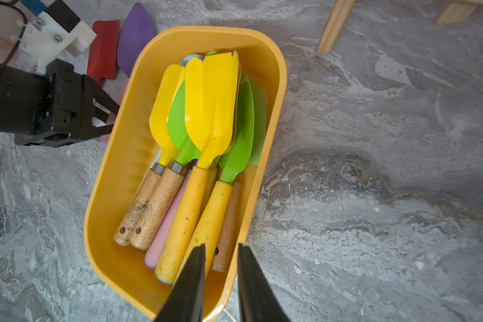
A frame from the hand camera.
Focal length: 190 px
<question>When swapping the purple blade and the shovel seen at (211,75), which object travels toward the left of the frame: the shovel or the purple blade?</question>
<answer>the shovel</answer>
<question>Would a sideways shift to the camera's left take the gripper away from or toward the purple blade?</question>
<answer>toward</answer>
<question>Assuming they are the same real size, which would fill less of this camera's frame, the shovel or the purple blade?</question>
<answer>the purple blade</answer>
